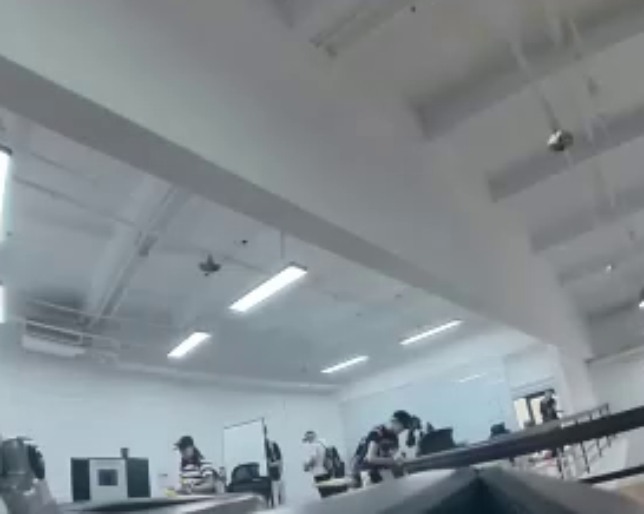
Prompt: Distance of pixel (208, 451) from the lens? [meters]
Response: Maybe 5.976 meters.

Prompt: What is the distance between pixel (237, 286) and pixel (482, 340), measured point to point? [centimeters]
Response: Just about 402.7 centimeters.

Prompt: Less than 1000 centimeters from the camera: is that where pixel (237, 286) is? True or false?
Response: true

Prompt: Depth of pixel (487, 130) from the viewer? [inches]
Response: Roughly 122.4 inches from the viewpoint.

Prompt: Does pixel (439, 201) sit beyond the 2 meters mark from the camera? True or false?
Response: true

